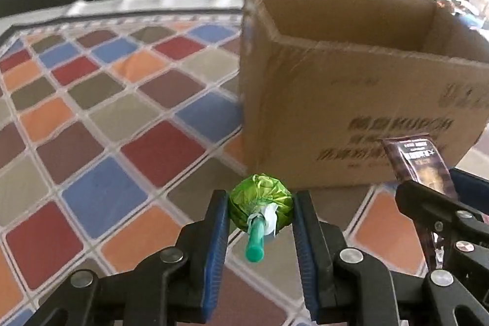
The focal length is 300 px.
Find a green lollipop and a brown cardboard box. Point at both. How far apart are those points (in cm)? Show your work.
Green lollipop: pixel (259, 204), depth: about 10.4 cm
Brown cardboard box: pixel (341, 67), depth: about 17.3 cm
Gap in the image plane: about 7.9 cm
Depth gap = 17.3 - 10.4 = 6.9 cm
Distance = sqrt(gap in the image plane^2 + depth gap^2) = sqrt(7.9^2 + 6.9^2) = 10.5 cm
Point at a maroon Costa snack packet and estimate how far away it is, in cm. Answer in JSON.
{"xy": [415, 157], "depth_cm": 15.6}
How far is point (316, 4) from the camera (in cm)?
28.7
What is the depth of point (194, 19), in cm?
53.0
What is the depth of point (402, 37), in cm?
32.0
